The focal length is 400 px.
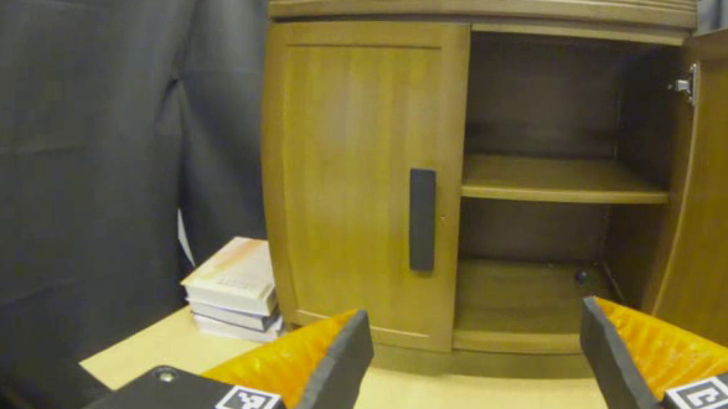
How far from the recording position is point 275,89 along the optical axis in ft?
1.716

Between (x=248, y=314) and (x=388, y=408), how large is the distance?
1.002 ft

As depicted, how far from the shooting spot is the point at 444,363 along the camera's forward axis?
0.670 metres

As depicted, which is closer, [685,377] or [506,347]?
[685,377]

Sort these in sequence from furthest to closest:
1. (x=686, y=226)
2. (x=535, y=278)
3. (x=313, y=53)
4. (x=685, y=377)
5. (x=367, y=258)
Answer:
(x=535, y=278), (x=367, y=258), (x=313, y=53), (x=686, y=226), (x=685, y=377)

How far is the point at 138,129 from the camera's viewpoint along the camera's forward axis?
97.2cm

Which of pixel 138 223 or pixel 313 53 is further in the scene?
pixel 138 223

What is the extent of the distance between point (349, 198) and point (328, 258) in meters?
0.117

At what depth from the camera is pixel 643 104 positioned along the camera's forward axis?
518 mm

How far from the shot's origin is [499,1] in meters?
0.390

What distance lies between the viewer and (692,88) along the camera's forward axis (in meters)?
0.317

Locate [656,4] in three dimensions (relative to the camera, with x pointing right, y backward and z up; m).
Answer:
(0.340, -0.315, 0.259)

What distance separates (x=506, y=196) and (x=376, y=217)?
0.175 m

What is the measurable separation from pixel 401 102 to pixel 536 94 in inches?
16.27

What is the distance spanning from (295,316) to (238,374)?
0.584 m

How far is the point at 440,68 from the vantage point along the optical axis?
43.9 cm

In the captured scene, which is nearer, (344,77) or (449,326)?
(344,77)

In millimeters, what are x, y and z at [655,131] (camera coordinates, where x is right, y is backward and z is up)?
(423, -458, 103)

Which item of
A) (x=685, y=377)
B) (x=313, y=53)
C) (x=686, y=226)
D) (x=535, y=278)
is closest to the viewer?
(x=685, y=377)

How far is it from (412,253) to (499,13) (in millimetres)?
357

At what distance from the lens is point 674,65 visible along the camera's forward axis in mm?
368

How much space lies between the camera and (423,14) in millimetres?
432

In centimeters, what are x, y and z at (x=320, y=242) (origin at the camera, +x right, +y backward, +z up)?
(-6.5, -58.5, -6.4)
